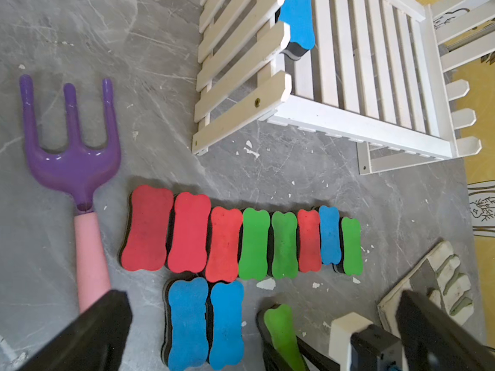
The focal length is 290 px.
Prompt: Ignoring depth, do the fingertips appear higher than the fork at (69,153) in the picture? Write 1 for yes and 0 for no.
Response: 0

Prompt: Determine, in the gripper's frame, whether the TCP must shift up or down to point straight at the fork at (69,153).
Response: down

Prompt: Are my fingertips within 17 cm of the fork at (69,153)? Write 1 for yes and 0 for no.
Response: 0

